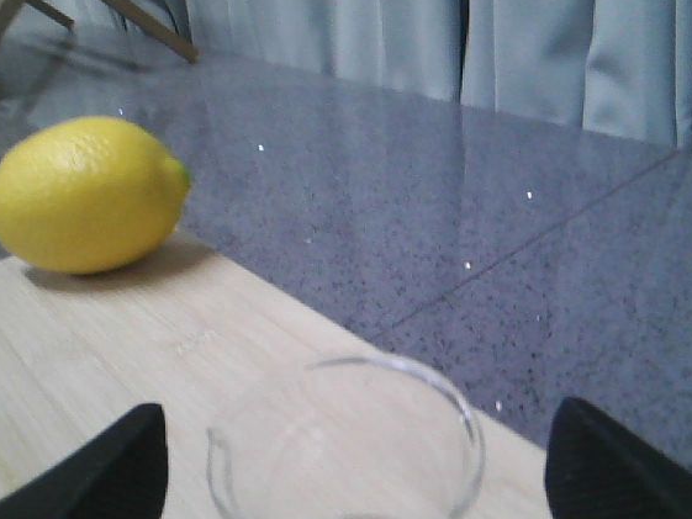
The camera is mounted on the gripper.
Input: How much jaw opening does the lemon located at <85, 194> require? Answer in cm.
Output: approx. 7.6 cm
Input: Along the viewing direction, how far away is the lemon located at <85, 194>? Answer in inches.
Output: approx. 9.6 in
